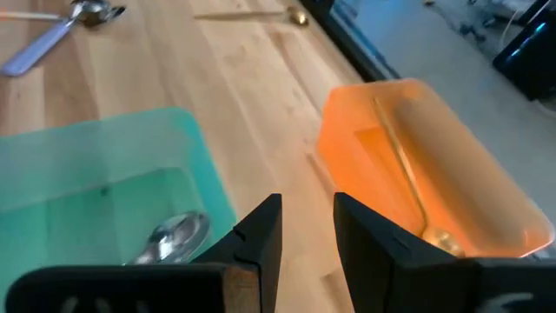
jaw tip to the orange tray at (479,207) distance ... 9.0 inches
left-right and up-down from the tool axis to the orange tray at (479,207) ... 6.7 inches right, then 3.1 inches down
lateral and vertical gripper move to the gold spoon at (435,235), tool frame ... 5.2 inches right, then 4.1 inches down
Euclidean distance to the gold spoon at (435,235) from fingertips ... 8.2 inches
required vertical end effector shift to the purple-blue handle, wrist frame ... 2.0 inches up
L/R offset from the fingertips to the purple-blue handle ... 10.8 inches left
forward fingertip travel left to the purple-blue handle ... 8.3 inches
